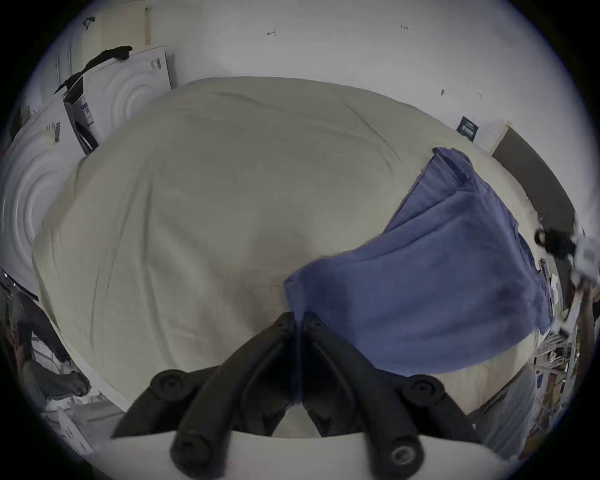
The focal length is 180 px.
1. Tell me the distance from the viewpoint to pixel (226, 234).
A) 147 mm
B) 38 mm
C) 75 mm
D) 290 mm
A
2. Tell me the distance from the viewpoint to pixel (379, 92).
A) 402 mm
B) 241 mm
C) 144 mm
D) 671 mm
D
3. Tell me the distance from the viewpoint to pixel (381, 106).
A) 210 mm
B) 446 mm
B
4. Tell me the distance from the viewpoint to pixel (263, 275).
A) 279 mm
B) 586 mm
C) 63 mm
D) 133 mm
D
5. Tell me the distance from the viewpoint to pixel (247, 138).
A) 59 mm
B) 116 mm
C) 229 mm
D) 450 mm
C
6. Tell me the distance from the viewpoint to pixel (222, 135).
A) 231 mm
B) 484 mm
A
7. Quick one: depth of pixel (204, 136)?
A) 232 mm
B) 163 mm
A
